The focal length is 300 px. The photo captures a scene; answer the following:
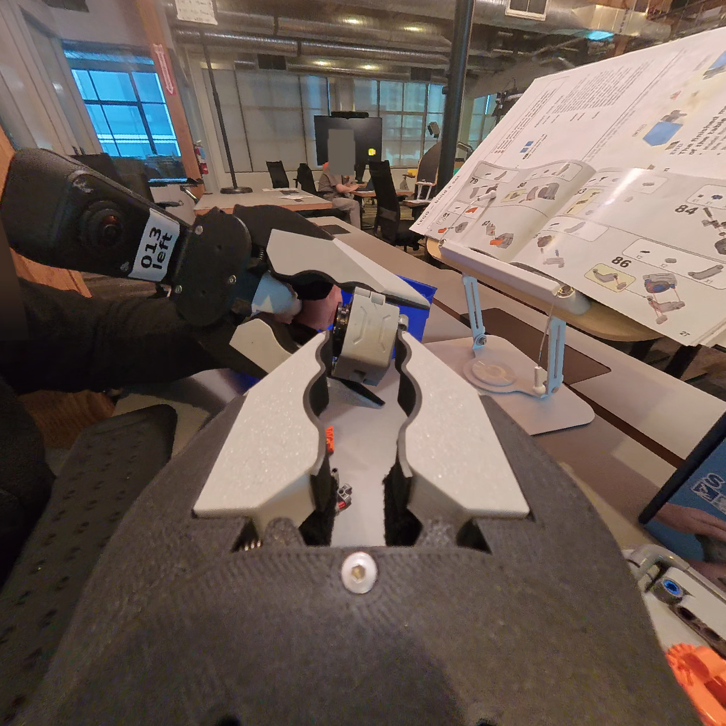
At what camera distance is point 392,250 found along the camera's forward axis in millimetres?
1141

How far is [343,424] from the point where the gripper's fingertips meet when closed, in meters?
0.245

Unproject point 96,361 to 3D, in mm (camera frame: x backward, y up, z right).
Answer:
(-364, 2, -319)

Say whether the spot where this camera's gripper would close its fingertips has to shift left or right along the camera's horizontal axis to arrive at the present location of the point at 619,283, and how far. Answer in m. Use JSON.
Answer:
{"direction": "right", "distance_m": 0.203}

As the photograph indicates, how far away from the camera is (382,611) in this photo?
45 millimetres

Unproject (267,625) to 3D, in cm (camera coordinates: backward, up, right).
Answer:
(-4.4, -3.8, -1.4)

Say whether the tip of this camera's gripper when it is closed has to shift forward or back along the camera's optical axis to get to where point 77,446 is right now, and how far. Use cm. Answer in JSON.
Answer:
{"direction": "forward", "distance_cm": 17.8}

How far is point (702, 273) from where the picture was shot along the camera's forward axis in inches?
8.38

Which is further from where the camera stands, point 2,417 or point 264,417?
point 2,417

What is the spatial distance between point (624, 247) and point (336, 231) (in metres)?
1.360

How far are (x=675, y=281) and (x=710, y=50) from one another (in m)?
0.267

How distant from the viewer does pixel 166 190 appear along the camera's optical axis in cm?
472.4

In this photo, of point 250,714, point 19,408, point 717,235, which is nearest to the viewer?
point 250,714

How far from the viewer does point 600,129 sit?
334 millimetres

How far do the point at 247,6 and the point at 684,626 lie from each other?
6182 mm

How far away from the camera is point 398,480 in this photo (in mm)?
76

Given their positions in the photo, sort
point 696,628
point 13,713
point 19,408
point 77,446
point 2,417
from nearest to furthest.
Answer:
point 696,628 < point 13,713 < point 2,417 < point 19,408 < point 77,446

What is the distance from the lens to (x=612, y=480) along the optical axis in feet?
1.013

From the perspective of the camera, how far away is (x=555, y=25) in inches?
166.65

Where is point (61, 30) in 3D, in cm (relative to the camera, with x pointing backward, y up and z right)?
(-374.5, 408.9, -371.2)

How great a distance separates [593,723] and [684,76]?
49.9 centimetres

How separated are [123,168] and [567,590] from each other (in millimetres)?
6204

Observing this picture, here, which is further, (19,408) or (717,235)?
(19,408)

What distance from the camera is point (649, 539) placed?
261 millimetres

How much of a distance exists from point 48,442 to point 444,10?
5.859m

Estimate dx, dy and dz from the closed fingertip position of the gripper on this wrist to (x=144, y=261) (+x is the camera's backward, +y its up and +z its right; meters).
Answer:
(-0.020, 0.043, -0.124)

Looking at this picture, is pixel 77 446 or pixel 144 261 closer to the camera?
pixel 144 261
